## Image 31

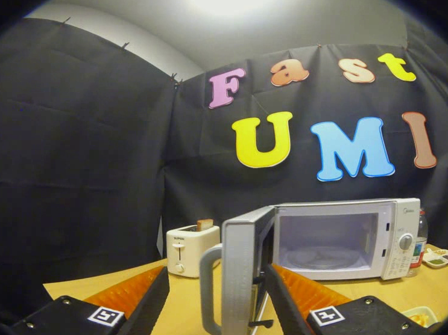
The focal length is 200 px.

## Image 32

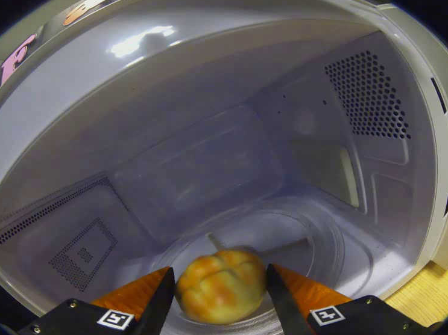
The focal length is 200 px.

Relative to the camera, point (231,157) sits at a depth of 26.8 cm.
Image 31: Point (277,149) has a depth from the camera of 87.5 cm.
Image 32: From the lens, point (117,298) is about 7.0 cm away.
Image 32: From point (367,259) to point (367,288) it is 2.9 cm.
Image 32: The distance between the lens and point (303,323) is 5.1 cm.
